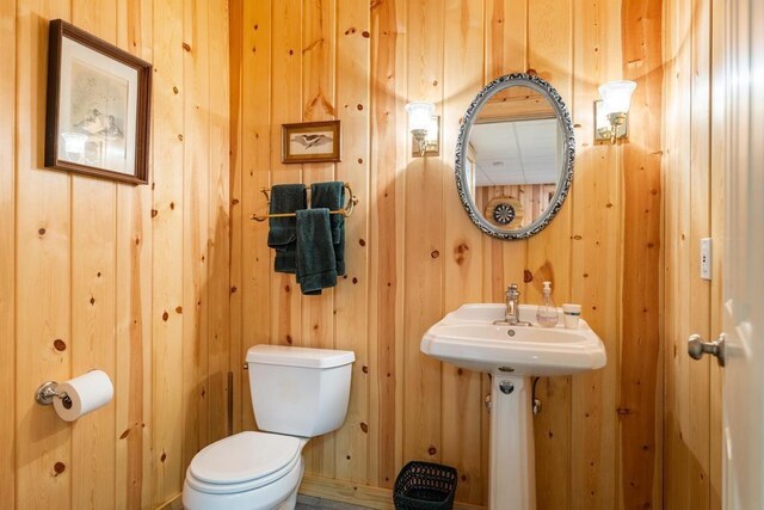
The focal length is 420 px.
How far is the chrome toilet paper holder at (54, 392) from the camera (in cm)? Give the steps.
Edges: (34, 398), (71, 398)
Real size ≈ 11.5 cm
Size in pixels = 71 − 34 = 37 px
Depth = focal length × real size / size in pixels = 420 × 11.5 / 37 = 130.5 cm
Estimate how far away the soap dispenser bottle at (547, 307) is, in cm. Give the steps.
Edges: (547, 281), (547, 327)
Real size ≈ 18.5 cm
Size in pixels = 327 − 281 = 46 px
Depth = focal length × real size / size in pixels = 420 × 18.5 / 46 = 168.9 cm
